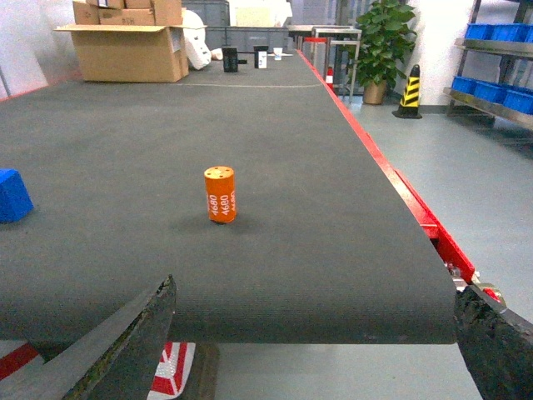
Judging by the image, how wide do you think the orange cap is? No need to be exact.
42 mm

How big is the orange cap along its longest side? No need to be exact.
89 mm

